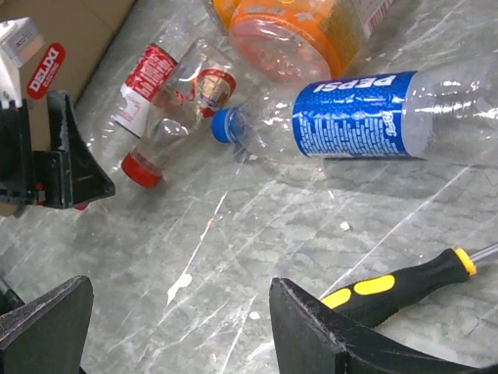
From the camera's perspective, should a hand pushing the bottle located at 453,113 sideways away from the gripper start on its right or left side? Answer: left
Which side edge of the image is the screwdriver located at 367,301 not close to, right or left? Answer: left
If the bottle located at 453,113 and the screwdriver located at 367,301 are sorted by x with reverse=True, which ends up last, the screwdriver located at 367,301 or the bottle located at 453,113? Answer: the screwdriver
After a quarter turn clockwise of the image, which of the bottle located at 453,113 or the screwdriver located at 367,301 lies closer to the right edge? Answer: the bottle
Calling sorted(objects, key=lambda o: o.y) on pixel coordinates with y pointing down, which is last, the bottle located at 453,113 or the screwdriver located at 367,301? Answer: the screwdriver
